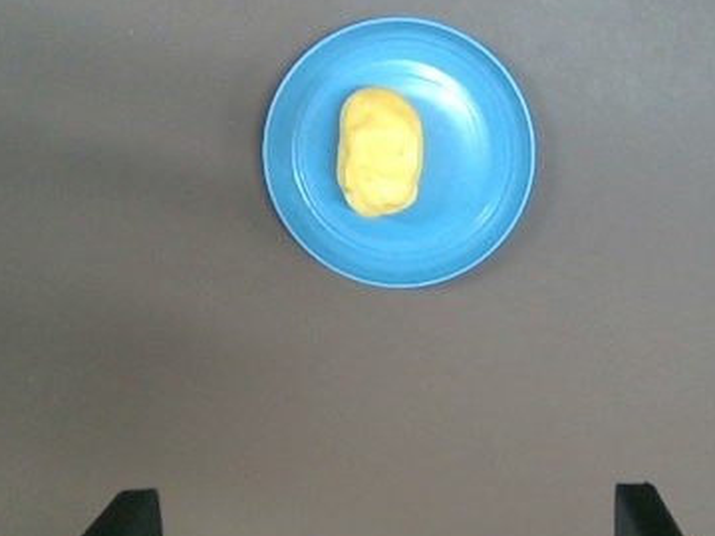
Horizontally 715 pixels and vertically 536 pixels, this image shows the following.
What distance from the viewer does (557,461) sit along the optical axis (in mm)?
625

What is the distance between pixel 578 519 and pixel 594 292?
198mm

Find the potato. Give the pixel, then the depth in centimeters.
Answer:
(380, 153), 51.7 centimeters

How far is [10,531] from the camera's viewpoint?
0.698 m

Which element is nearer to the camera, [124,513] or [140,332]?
[124,513]

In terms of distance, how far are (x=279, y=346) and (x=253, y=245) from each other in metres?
0.084

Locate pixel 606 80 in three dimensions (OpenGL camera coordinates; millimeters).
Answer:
(182, 137, -539)

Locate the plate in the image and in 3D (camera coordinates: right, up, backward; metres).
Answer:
(485, 165), at (0.095, 0.076, -0.558)

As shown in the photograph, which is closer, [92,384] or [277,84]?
[277,84]

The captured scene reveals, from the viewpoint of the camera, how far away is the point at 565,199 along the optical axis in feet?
1.857

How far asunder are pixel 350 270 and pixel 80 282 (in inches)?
8.55

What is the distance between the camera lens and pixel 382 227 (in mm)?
577

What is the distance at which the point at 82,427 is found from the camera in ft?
2.176

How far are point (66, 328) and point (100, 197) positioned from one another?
0.112 meters

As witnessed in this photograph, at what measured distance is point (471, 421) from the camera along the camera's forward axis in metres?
0.623

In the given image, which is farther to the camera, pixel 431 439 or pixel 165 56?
pixel 431 439

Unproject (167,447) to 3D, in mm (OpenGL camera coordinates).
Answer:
(-154, -147, -660)

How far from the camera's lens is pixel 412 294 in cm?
60.0

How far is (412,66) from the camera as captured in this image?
1.791 feet
